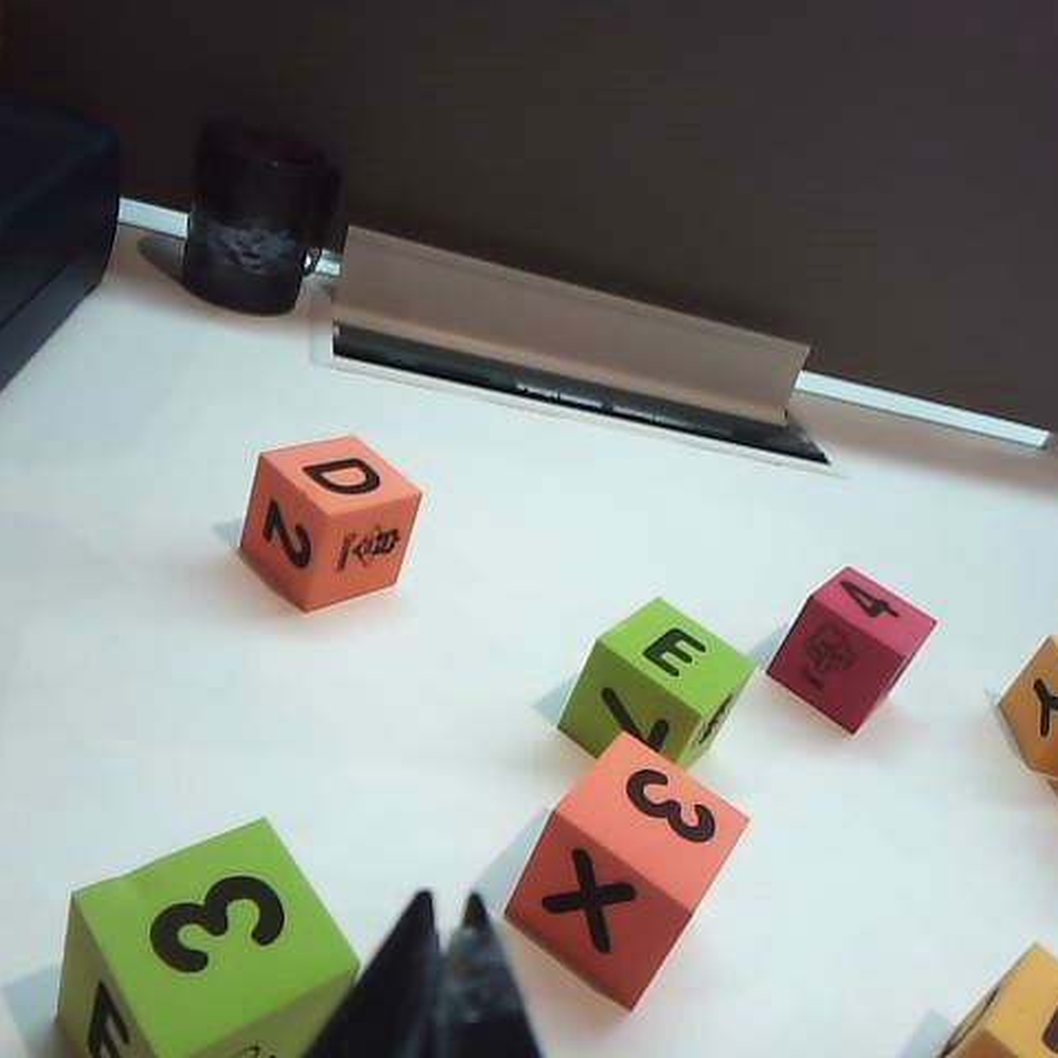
[request] For a 13 cm opening, is the black mug narrow enough? Reply YES or NO.
[reply] YES
[request] Would a 8 cm slot accommodate the pink block at (856, 638) widthwise? Reply YES or NO.
[reply] YES
[request] What's nearer the camera in this picture, the black mug or the pink block at (856, 638)?
[reply] The pink block is closer to the camera.
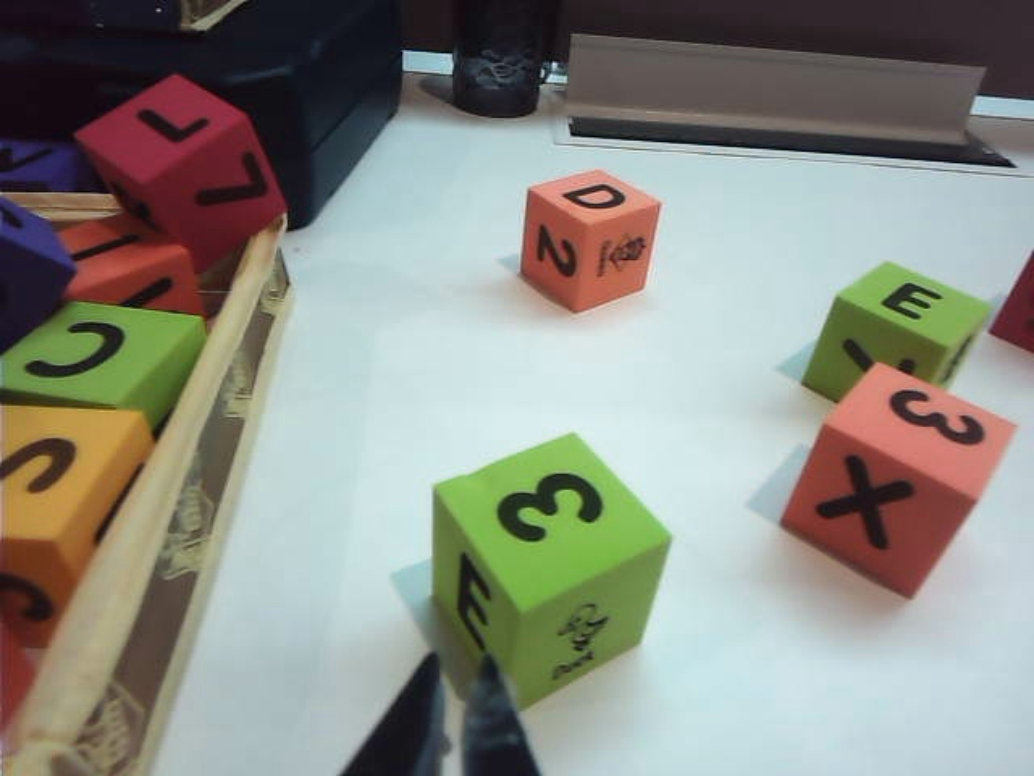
[request] For a 6 cm opening, is the green block at (551, 553) narrow enough? Reply YES or NO.
[reply] NO
[request] What's nearer the camera in this picture, the black mug or the green cube at (94, 354)?
[reply] The green cube is closer to the camera.
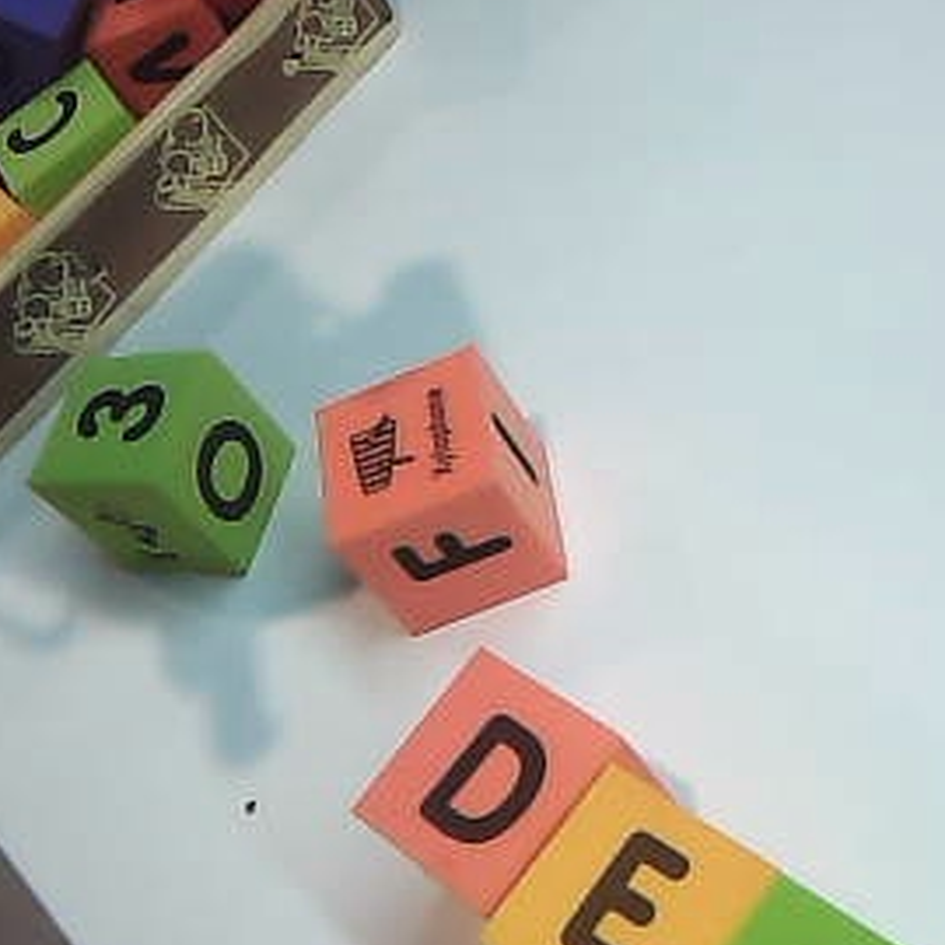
[request] For a 9 cm opening, is the green cube at (159, 460) narrow enough? Reply YES or NO.
[reply] YES
